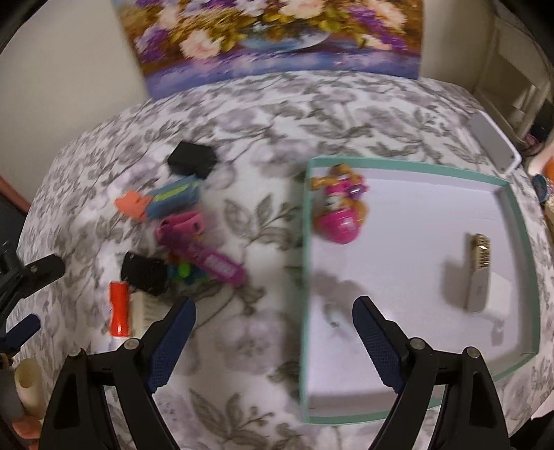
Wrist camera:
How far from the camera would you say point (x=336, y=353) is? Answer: It's about 6 in away.
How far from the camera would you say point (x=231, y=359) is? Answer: It's about 6 in away.
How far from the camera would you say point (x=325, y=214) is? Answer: It's about 7 in away.
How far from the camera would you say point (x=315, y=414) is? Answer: It's about 5 in away.
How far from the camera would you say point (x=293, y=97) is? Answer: It's about 12 in away.
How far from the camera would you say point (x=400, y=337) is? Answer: It's about 3 in away.
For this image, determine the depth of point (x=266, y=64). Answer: It's 14 in away.
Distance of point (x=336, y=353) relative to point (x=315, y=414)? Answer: Approximately 2 in.
